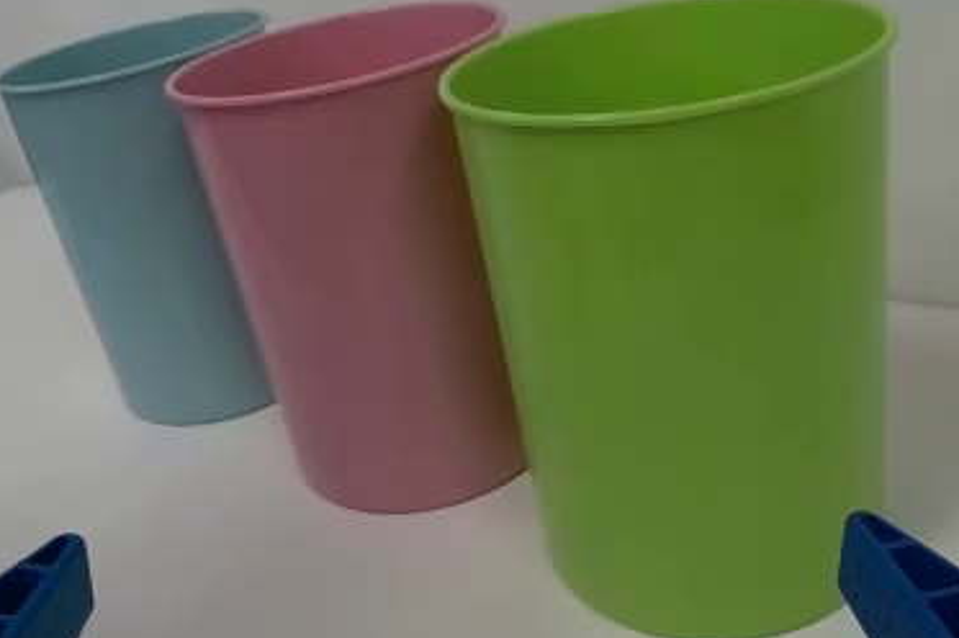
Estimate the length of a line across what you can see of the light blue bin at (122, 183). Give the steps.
True size ≈ 25.2 cm
Edges: (130, 28), (138, 412)
Apparent size = √((138 − 130)² + (412 − 28)²) = 384 px
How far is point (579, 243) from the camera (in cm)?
33.2
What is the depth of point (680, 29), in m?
0.44
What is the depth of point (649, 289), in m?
0.33
